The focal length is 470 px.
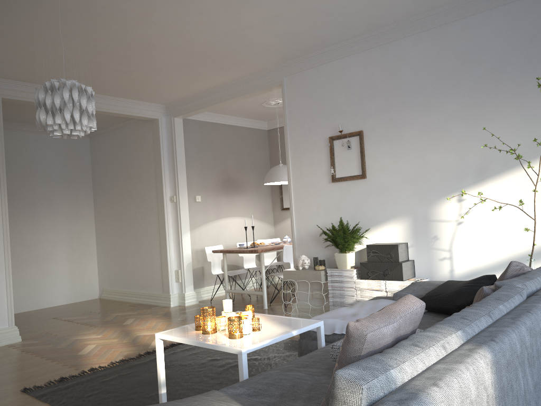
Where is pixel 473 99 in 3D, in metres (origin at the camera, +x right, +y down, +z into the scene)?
(1.67, -0.91, 3.87)

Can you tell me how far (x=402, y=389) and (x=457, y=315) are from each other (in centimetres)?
65

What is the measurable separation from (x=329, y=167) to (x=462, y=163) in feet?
4.40

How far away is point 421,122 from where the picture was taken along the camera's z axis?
4162mm

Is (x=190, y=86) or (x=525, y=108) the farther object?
(x=190, y=86)

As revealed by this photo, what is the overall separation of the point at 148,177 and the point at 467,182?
444cm

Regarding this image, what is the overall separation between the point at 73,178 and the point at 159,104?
224 cm

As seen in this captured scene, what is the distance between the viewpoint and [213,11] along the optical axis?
3.71 metres

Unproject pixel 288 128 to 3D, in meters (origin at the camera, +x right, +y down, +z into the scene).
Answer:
(0.20, -0.90, 5.17)

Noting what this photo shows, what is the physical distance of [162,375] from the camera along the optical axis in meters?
2.70

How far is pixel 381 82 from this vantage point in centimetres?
440

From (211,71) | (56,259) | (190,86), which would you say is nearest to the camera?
(211,71)

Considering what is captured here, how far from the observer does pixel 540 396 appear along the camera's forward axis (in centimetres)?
176

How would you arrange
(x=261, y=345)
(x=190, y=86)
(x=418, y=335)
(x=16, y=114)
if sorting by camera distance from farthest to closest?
(x=16, y=114) > (x=190, y=86) > (x=261, y=345) > (x=418, y=335)

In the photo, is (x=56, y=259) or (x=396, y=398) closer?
(x=396, y=398)

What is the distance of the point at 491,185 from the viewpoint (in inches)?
149

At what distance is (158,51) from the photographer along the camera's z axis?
176 inches

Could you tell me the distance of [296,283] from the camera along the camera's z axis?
516cm

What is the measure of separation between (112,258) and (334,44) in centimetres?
488

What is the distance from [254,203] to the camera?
309 inches

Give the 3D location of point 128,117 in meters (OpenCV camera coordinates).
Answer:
(-1.92, -1.25, 6.33)

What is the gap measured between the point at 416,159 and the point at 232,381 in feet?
8.08
